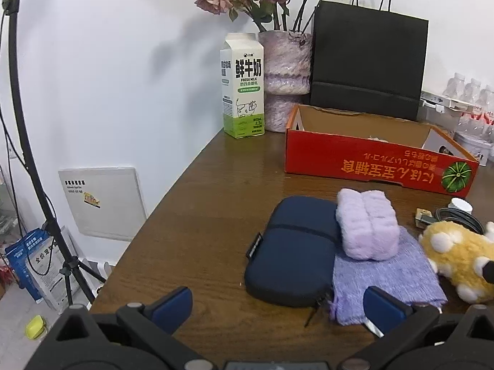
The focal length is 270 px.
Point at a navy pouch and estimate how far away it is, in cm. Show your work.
Position in the image: (291, 259)
Edges: (252, 244), (334, 257)
Size in pixels = sqrt((334 - 252)**2 + (257 - 244)**2) = 83 px
True size ~ 7.2 cm
Depth = focal length * true size / size in pixels = 270 * 7.2 / 83 = 23.4 cm
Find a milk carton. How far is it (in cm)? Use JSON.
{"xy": [241, 54], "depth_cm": 45.0}
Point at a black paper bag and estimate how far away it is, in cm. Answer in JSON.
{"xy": [369, 60], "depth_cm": 48.2}
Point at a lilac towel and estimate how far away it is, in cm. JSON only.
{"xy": [365, 216], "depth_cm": 24.5}
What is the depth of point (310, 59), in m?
0.511
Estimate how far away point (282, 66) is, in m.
0.494
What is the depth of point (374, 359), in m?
0.062
